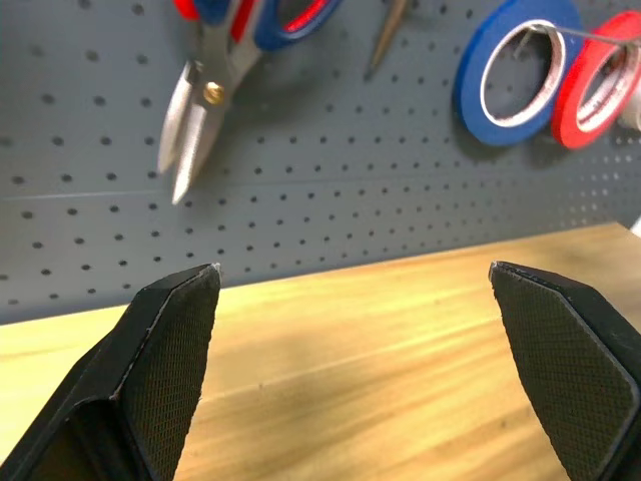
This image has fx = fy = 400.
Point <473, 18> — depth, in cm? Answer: around 29.2 centimetres
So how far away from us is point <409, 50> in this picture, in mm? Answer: around 290 millimetres
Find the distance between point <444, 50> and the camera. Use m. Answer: around 0.301 metres
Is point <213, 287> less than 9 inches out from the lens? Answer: yes
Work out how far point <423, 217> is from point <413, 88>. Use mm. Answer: around 142 millimetres
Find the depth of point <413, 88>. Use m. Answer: around 0.312 metres
